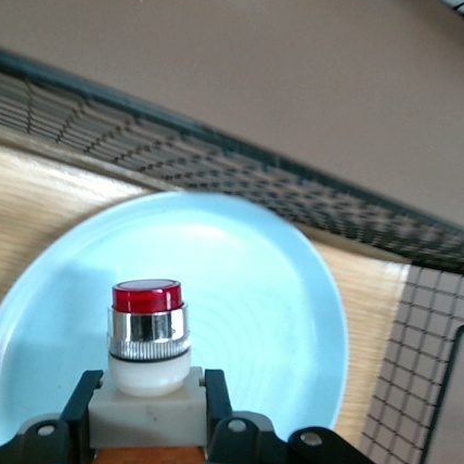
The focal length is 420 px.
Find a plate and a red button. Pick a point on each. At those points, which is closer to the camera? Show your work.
Plate: at (267, 318), depth: about 24.3 cm
Red button: at (139, 296), depth: about 13.3 cm
Compare the depths: 13.3 < 24.3
Answer: red button
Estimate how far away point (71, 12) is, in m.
0.17
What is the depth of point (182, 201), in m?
0.21
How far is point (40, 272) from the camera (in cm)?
19.1
